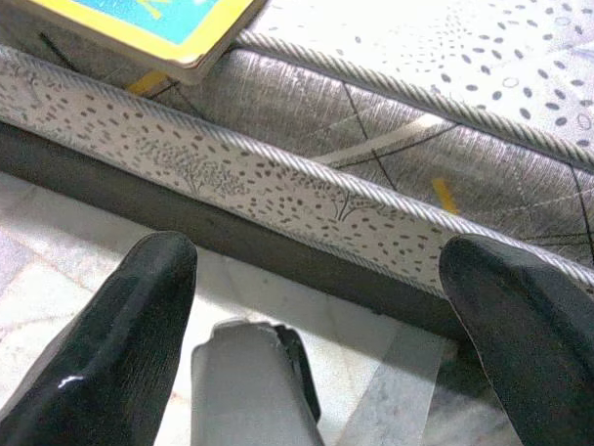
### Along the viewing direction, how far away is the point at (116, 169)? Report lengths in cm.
about 43.2 centimetres

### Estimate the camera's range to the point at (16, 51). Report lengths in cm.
about 29.5 centimetres

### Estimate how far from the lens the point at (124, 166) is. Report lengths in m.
about 0.413 metres

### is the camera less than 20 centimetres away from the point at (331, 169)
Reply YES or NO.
NO

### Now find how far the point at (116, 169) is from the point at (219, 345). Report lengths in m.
about 0.270 metres

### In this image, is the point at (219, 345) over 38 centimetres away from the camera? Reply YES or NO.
NO

